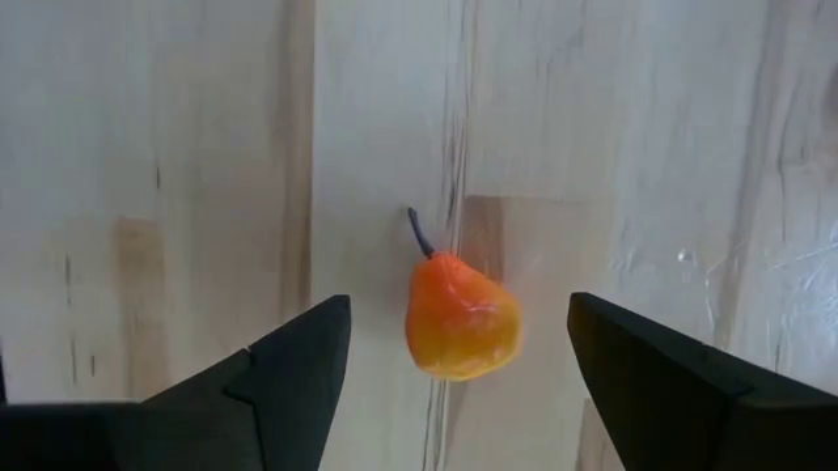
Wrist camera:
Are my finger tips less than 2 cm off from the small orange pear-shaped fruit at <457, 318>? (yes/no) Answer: yes
